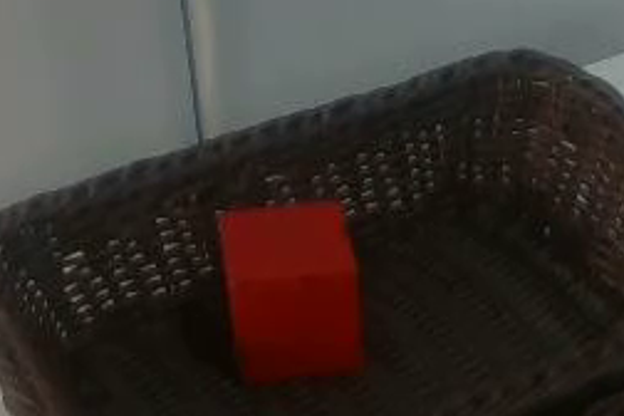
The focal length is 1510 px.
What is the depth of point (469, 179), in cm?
68.6
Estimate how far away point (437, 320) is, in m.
0.63
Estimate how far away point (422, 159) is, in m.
0.67
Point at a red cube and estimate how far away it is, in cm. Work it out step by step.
Position in the image: (290, 261)
Opposite edges: (283, 206), (303, 374)
Apparent size = sqrt((303 - 283)^2 + (374 - 206)^2) = 169 px
Real size ≈ 6.6 cm
Distance from the camera = focal length * real size / apparent size = 1510 * 6.6 / 169 = 59.0 cm
